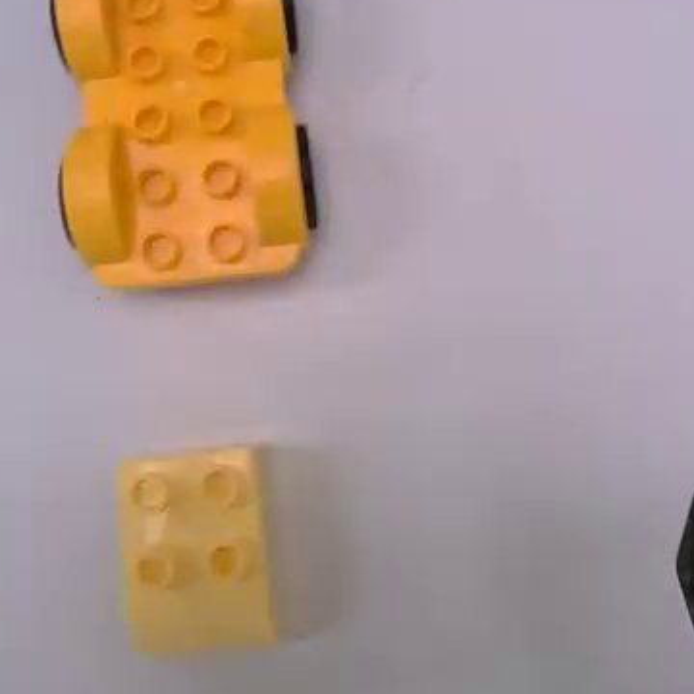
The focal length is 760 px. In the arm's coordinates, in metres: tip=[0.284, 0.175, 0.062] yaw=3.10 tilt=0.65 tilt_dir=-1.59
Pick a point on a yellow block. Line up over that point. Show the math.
Yellow block: at (189, 509)
Going straight down, the gripper lands at: (323, 472)
Offset right in the picture ≈ -0.031 m
Offset up in the picture ≈ -0.006 m
Picture right, in the arm's axes = (cos(yaw), sin(yaw)) = (cos(3.10), sin(3.10)) = (-0.999, 0.042)
Picture up, in the arm's axes = (-sin(yaw), cos(yaw)) = (-0.042, -0.999)
Move = offset right · picture right + offset up · picture up = -0.031 · (-0.999, 0.042) + (-0.006) · (-0.042, -0.999) = (0.031, 0.005) m
New position = tip + move = (0.284, 0.175) + (0.031, 0.005) = (0.315, 0.180) m
Length of the move = √(0.031² + 0.005²) = 0.031 m
Lined up before moving (within 0.02 m)? 0.031 ≥ 0.02, so no
